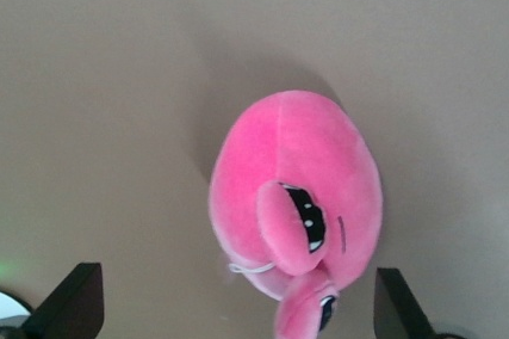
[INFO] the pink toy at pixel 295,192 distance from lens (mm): 315
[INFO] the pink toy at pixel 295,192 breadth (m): 0.14
